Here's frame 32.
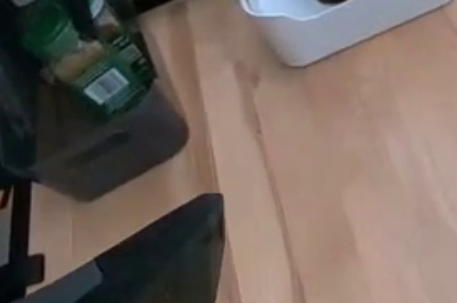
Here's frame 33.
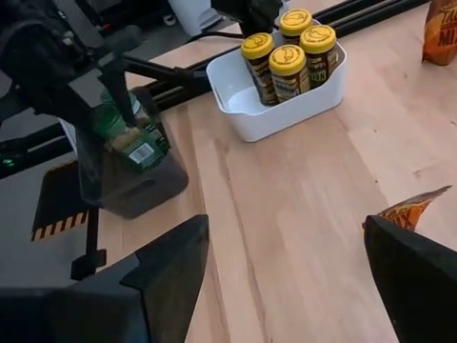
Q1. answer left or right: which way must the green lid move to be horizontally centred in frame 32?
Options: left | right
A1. right

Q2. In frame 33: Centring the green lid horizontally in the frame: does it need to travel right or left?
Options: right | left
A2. right

